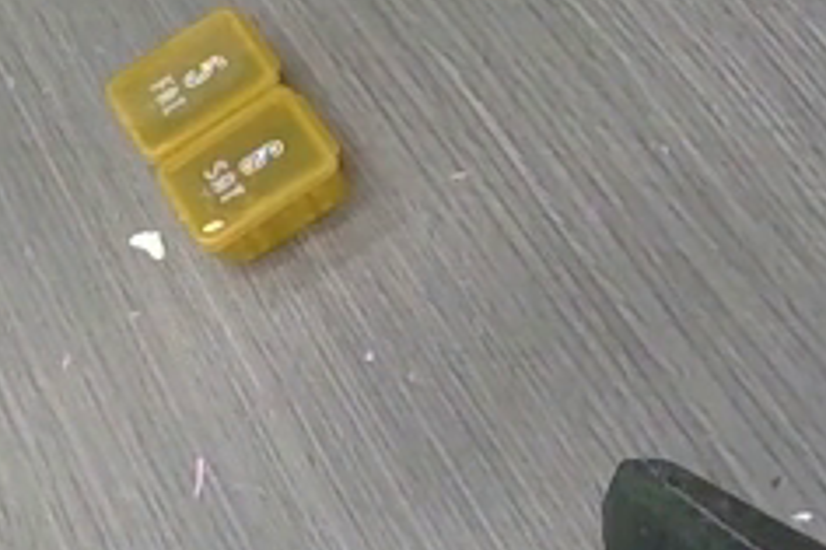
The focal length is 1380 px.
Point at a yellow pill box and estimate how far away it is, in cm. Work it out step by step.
Location: (257, 183)
Edges: (185, 227), (328, 131)
Apparent span = √((328 - 185)² + (227 - 131)²) = 172 px
Physical span ≈ 4.1 cm
Distance = focal length × physical span / apparent span = 1380 × 4.1 / 172 = 32.9 cm
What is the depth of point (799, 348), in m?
0.31
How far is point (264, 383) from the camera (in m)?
0.34
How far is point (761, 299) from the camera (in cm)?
31.1
